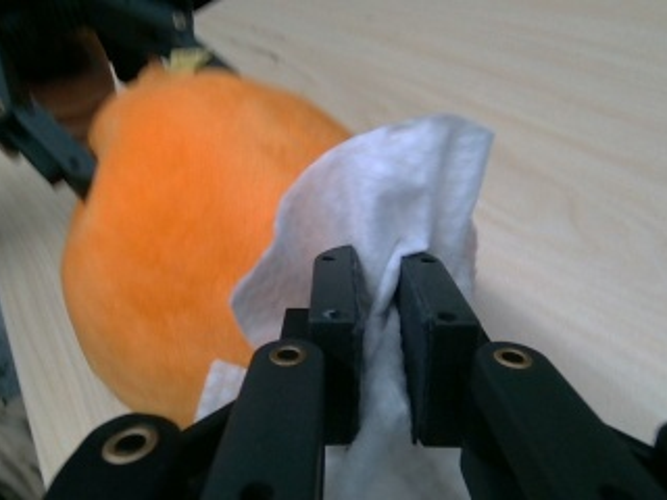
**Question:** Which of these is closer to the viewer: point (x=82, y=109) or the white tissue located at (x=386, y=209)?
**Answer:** The white tissue located at (x=386, y=209).

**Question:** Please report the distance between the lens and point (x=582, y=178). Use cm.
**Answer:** 21.3 centimeters.

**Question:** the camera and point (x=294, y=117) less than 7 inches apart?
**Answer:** Yes.

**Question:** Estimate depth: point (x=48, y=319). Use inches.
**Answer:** 9.9 inches.

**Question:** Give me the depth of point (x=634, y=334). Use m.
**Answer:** 0.162 meters.

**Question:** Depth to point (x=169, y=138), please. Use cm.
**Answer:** 13.1 centimeters.

